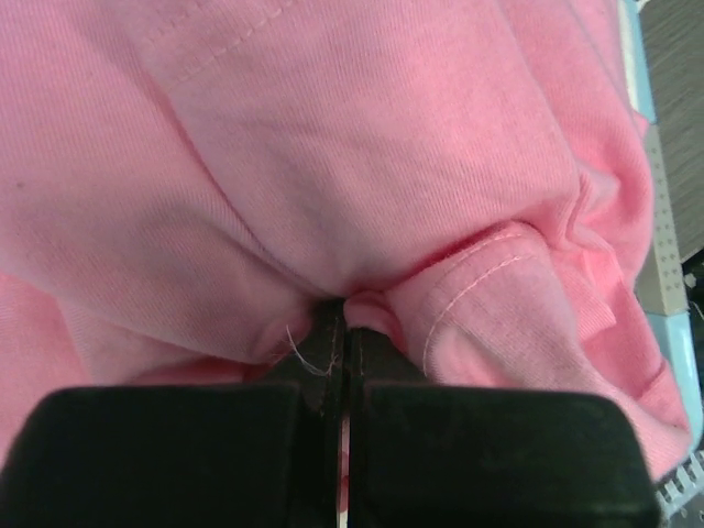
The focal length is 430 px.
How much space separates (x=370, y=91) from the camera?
0.088 m

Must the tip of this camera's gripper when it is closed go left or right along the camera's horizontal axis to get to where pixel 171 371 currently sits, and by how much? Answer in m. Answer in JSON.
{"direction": "left", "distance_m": 0.049}

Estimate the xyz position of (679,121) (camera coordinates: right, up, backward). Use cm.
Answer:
(20.5, 9.1, -26.7)

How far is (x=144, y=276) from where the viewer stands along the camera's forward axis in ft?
0.342

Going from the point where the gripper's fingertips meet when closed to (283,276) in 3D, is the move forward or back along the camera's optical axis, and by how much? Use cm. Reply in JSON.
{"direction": "back", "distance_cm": 3.5}

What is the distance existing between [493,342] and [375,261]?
3.2 centimetres

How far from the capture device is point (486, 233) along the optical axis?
9.8cm

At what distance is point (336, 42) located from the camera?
85 millimetres

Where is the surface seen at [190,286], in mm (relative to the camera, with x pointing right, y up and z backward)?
(-40, -5, -107)

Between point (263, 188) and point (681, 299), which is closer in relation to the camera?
point (263, 188)

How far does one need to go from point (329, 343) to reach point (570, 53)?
0.102 meters

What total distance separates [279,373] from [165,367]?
2.04 inches

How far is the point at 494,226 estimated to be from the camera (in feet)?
0.324

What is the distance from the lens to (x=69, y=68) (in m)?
0.093

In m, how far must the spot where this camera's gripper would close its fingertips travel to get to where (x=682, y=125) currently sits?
0.263

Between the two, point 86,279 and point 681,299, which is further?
point 681,299

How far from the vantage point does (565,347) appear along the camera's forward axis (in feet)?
0.302

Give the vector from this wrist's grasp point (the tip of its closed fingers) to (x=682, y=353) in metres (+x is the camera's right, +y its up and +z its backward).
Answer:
(0.138, -0.019, -0.026)

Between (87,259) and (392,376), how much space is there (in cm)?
7.6

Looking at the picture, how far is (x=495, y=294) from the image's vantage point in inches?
3.65

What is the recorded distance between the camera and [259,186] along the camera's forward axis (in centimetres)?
9.9

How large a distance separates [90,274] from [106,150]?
3.0 cm

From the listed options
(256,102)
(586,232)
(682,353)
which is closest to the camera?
(256,102)

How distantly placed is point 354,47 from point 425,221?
0.038 meters

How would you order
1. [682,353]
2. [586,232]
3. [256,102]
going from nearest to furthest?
[256,102]
[586,232]
[682,353]

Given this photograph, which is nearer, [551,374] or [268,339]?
[551,374]

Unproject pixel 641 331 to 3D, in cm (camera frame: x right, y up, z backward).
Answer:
(8.0, -1.8, -11.8)
